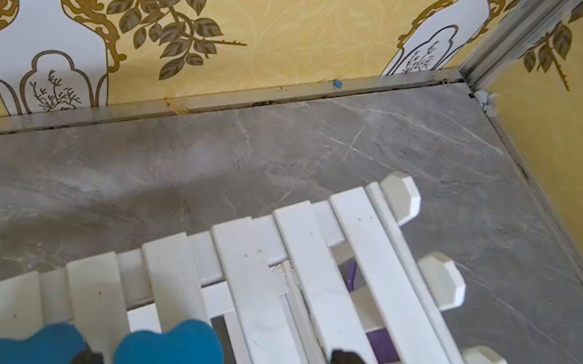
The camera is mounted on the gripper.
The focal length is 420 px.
Does the camera see point (x=507, y=235) from a shorter distance than point (x=259, y=345)? Answer: No
How far away does point (x=508, y=216) sit from the point where this was shot, in centimetres? Answer: 63.5 centimeters
How far is point (x=273, y=105) from me, looking through this camera, in centimetres? Answer: 58.7 centimeters
Compute the depth of point (x=239, y=79) in camera coordinates. Measure in centimetres. Answer: 57.4 centimeters
Depth reading at point (x=565, y=363), in centimetres? Answer: 56.6 centimeters
Where along the depth axis is point (x=559, y=128), counting from the camera, in centimetres? Answer: 69.9 centimeters
Straight-line distance, point (x=239, y=79) to point (x=259, y=345), in centimetres? Answer: 45.1 centimeters
Work out how far point (x=565, y=363) is from point (x=507, y=235). Measure in centimetres. Answer: 14.2 centimeters
